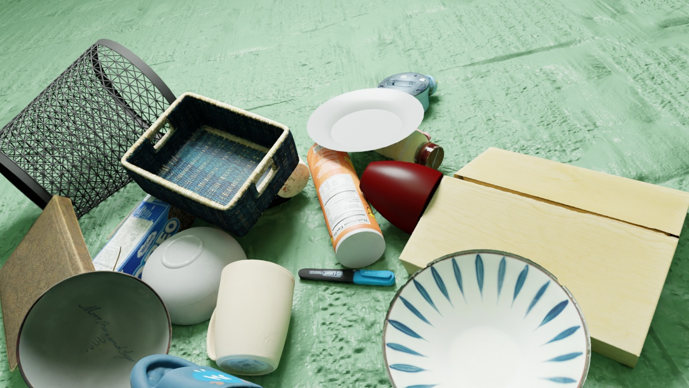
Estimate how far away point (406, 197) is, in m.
0.598
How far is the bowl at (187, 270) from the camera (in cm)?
62.8
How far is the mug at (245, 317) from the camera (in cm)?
54.4
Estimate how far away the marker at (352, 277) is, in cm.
60.2
